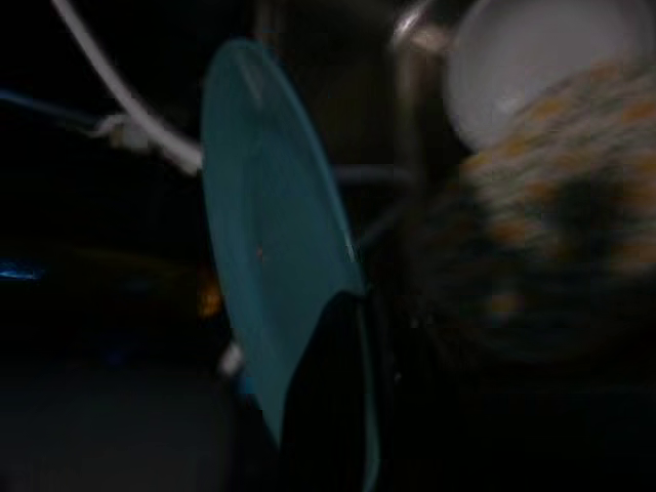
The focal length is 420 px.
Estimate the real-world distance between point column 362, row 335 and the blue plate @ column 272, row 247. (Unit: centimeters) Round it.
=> 12 cm
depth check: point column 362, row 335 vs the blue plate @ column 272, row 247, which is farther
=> the blue plate @ column 272, row 247
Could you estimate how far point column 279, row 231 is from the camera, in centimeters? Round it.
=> 18 cm
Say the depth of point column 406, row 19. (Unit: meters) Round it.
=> 0.46 m
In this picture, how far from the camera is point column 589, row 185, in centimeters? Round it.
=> 25 cm
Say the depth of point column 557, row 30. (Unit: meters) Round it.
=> 0.31 m
